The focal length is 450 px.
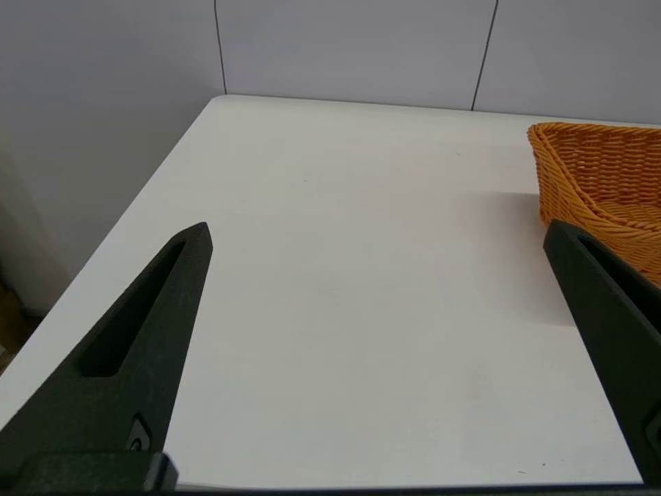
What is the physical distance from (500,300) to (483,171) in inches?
9.11

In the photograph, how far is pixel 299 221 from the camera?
46.0 cm

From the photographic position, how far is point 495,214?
1.594 feet

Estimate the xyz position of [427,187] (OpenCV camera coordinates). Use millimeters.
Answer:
(115, -71, 523)

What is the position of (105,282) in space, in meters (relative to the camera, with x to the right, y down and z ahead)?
(-0.188, 0.029, 0.380)

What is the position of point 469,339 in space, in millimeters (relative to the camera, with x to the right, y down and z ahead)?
(111, 73, 348)

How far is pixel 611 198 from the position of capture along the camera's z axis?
49.3 centimetres

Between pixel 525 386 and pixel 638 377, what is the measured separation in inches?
10.31

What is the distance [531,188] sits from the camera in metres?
0.532

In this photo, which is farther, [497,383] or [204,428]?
[497,383]

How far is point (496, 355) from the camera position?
33.8 cm

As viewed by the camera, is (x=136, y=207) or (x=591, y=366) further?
(x=136, y=207)

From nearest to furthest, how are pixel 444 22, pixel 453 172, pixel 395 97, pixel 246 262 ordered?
pixel 246 262, pixel 453 172, pixel 444 22, pixel 395 97

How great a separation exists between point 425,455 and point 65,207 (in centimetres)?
87.1

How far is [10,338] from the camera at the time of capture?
45.03 inches

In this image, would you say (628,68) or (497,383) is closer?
(497,383)

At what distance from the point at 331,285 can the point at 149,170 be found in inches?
22.40

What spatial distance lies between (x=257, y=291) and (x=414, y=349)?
14.0cm

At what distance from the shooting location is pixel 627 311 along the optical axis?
0.278 feet

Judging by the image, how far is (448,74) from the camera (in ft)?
2.212

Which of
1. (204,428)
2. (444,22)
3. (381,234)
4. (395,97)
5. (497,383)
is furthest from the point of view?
(395,97)

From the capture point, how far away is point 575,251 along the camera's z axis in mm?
105

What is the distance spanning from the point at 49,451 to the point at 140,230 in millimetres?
404
